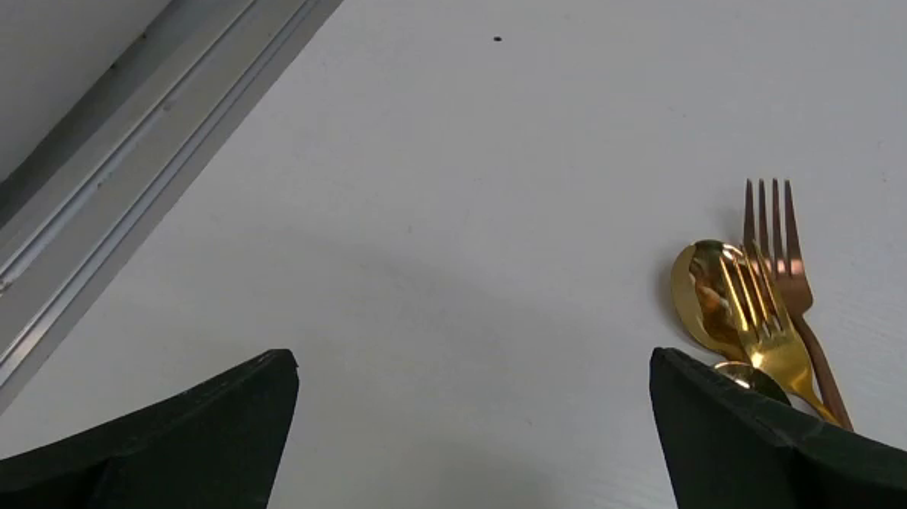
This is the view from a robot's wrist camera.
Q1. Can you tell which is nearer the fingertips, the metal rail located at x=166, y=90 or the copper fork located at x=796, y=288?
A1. copper fork

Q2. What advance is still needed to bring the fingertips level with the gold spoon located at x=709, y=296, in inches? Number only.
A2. 2.5

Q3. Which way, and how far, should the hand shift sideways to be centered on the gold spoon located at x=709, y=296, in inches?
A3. 3.5 to the right

